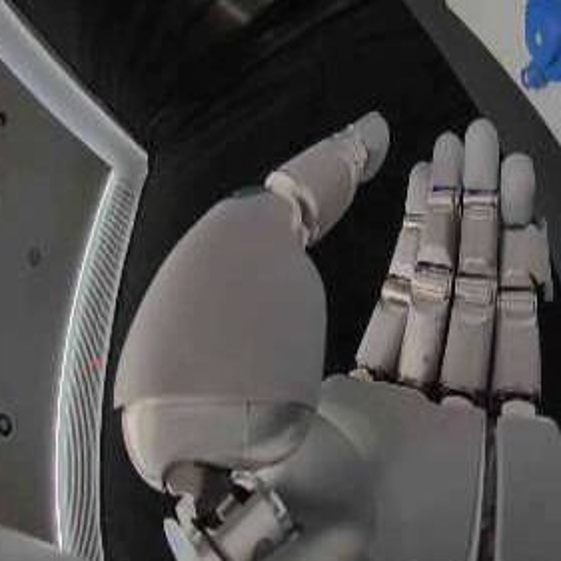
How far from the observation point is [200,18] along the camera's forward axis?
1145 millimetres

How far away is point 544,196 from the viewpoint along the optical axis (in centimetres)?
19.9

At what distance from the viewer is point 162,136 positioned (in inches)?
75.40

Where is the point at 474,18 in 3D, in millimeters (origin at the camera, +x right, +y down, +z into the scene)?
(227, -252, 205)

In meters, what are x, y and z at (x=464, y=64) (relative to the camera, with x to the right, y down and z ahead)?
(0.286, -0.273, 0.306)

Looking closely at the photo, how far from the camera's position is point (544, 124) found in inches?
6.02

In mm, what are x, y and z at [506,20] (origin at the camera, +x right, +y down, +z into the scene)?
(206, -193, 143)

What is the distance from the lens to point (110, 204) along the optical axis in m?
1.739

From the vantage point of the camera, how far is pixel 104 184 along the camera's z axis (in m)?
1.715

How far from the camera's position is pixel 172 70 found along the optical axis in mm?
1431

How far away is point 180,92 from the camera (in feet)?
5.136

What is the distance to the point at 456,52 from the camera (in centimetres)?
31.9
